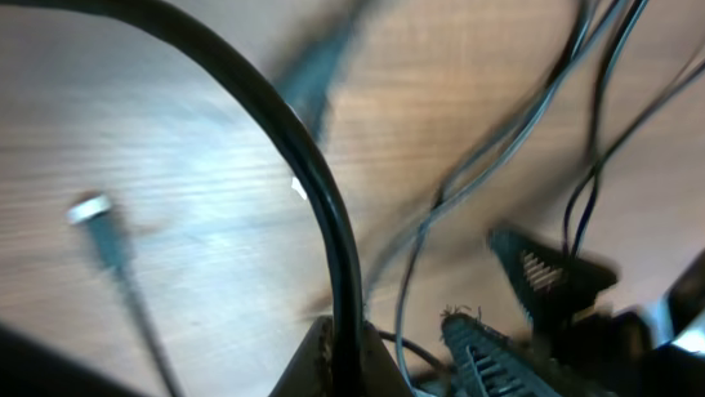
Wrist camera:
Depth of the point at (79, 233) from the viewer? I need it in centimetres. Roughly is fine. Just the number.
17
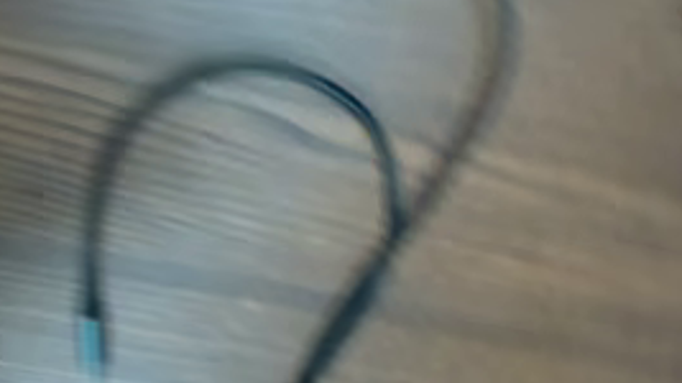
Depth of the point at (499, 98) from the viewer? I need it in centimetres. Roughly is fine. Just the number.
35
